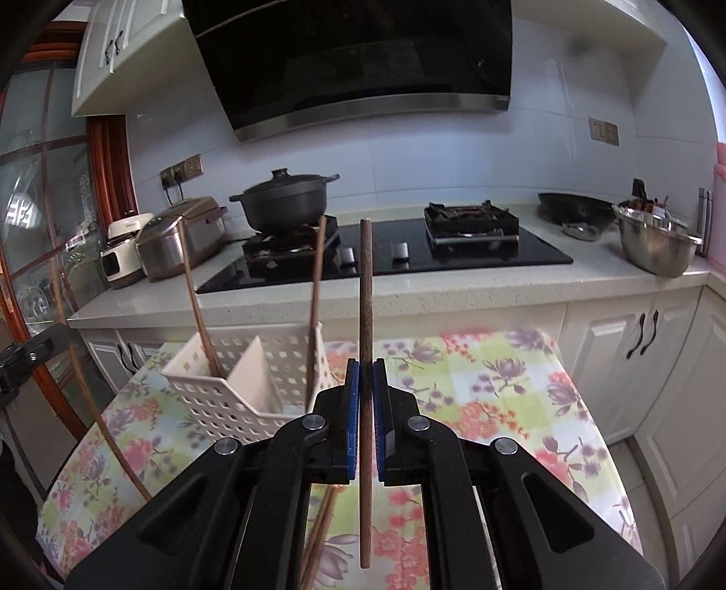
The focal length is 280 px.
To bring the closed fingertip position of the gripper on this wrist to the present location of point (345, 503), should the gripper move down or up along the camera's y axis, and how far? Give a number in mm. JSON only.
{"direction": "down", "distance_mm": 165}

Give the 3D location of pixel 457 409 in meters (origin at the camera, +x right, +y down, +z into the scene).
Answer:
(0.115, 0.136, 0.316)

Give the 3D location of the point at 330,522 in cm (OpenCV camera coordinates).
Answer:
(-3.3, 21.2, 20.4)

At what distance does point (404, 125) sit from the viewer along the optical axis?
794 millimetres

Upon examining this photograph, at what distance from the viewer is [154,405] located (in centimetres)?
36.3

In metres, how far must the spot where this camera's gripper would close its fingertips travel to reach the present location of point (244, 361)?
0.160

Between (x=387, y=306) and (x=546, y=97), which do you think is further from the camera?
(x=546, y=97)

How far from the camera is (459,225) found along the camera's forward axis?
22.97 inches

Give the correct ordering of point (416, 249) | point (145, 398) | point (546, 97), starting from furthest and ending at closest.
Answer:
point (546, 97)
point (416, 249)
point (145, 398)

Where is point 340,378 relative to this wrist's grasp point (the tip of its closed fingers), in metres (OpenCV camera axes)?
(-0.036, 0.079, 0.272)

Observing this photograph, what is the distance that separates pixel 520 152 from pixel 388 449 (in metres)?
1.056

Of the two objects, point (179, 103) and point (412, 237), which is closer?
point (412, 237)

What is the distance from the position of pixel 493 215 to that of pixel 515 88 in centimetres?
60.1

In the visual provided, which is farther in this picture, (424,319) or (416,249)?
(416,249)

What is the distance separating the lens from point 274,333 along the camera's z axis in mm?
269

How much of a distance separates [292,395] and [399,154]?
83.0cm

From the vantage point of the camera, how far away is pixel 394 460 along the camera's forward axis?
0.212 feet

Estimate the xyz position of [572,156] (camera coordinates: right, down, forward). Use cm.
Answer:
(78.7, -54.2, 73.9)

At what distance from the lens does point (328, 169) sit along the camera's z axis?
0.892 metres

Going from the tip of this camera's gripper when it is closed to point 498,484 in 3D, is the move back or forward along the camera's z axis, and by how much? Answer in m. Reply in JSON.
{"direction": "back", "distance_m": 0.078}

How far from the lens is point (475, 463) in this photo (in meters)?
0.064

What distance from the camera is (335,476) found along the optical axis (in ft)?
0.203

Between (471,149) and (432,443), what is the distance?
982mm

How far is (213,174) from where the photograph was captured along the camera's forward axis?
918mm

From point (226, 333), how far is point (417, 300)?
0.887 feet

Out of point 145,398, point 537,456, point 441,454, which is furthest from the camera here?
point 145,398

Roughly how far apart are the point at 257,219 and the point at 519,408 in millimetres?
658
